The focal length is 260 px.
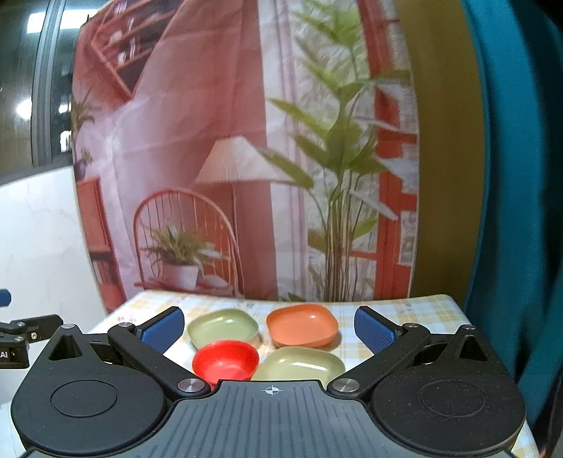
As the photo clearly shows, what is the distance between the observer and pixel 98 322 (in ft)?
3.660

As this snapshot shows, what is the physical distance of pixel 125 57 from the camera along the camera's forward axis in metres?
0.640

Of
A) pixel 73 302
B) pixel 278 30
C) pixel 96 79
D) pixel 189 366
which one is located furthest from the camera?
pixel 73 302

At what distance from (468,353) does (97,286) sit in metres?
1.287

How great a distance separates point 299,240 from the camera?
0.710 meters

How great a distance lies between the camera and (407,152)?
1.831 ft

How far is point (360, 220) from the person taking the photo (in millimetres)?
646

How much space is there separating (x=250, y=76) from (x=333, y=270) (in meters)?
0.572

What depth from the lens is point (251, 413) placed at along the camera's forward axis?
48 millimetres

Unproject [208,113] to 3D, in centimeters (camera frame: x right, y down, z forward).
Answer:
(-17.3, -36.6, 65.1)

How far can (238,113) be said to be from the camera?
24.90 inches

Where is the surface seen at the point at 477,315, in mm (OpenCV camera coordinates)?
(504, 168, 479)

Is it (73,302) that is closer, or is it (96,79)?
(96,79)

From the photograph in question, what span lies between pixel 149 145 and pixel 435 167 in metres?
0.840

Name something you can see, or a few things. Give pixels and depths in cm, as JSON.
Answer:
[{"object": "red bowl", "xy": [225, 359], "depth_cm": 45.7}, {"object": "green plate", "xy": [223, 328], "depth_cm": 57.9}]

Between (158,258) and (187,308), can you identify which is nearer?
(187,308)

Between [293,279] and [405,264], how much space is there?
1.059ft

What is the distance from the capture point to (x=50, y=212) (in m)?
0.869
